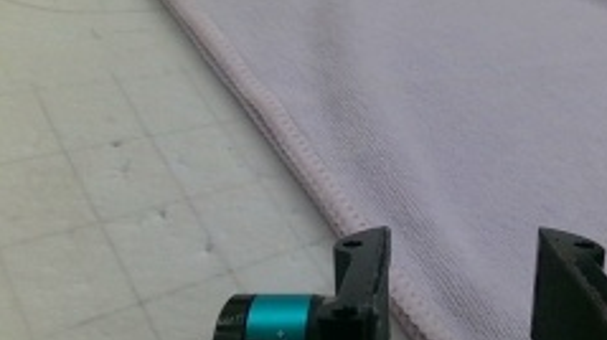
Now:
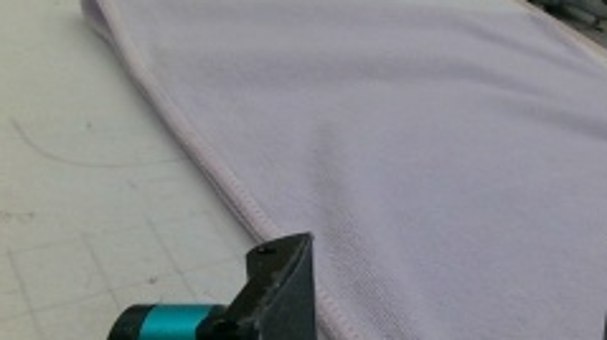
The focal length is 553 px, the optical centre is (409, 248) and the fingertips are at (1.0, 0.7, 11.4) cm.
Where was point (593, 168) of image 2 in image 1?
out of view
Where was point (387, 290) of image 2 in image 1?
[394, 166]
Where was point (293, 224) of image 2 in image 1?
[285, 87]
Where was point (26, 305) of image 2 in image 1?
out of view
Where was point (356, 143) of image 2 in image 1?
[364, 3]
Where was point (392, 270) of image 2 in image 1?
[401, 145]
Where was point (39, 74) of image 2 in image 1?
out of view
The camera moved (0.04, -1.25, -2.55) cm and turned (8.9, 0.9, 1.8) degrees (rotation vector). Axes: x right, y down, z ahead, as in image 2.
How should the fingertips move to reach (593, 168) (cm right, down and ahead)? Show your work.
Match in image 1: out of view, so can't triangulate
Estimated depth ≈ 32.2 cm
Right of the camera = (x - centre x) × depth / focal length = (593 - 409) × 32.2 / 553 = 10.7 cm
Down from the camera = (y - centre y) × depth / focal length = (168 - 248) × 32.2 / 553 = -4.7 cm
Offset = (right, down, depth) - fingertips = (10.7, -4.7, 32.2) - (1.0, 0.7, 11.4) = (9.7, -5.4, 20.8) cm
Would the fingertips close on that exact spot? no
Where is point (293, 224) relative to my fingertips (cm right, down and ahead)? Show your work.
Match in image 1: (285, 87)
Lens distortion: small
Corrected for the turn = (285, 87) rotated by (-8.9, -0.9, -1.8) degrees = (276, 180)
Disparity in y = 180 - 224 = -44 px
Pixels from centre = 180 - 248 = -68 px
Depth = (focal length × move down - pixels from centre × move ahead) / disparity = (553 × (-1.25) - (-68) × (-2.55)) / (-44) = (-691.25 - 173.4) / (-44) = -864.65 / (-44) = 19.7 cm
Right of the camera = (x - centre x) × depth / focal length = (293 - 409) × 19.7 / 553 = -4.1 cm
Down from the camera = (y - centre y) × depth / focal length = (224 - 248) × 19.7 / 553 = -0.9 cm
Offset = (right, down, depth) - fingertips = (-4.1, -0.9, 19.7) - (1.0, 0.7, 11.4) = (-5.1, -1.6, 8.3) cm
Would the fingertips close on that exact spot? no
